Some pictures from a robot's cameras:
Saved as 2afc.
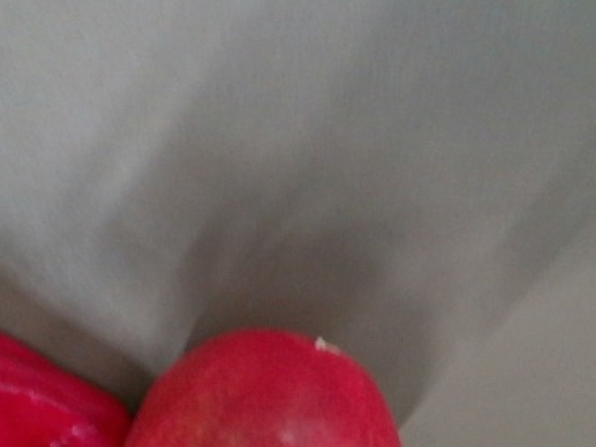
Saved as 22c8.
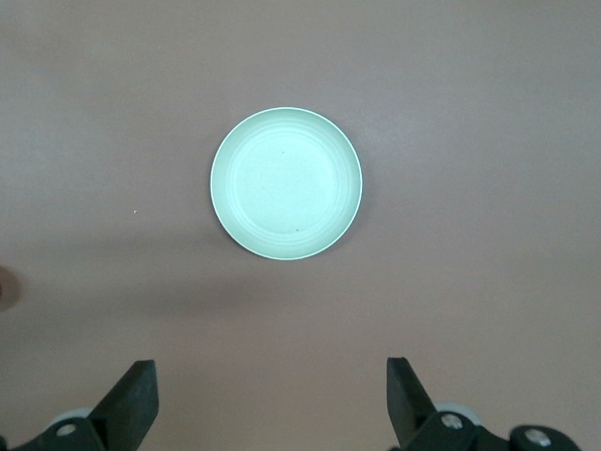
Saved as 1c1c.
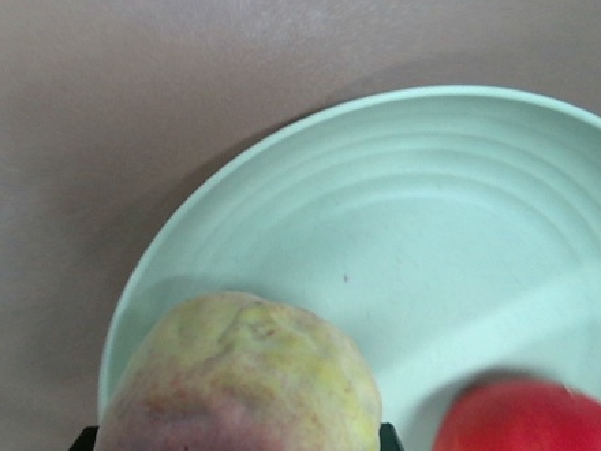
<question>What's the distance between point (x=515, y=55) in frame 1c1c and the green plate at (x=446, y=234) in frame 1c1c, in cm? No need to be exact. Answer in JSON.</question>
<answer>{"value_cm": 7}</answer>
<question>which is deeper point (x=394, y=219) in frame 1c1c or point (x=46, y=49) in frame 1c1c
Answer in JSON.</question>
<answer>{"value": "point (x=394, y=219) in frame 1c1c"}</answer>
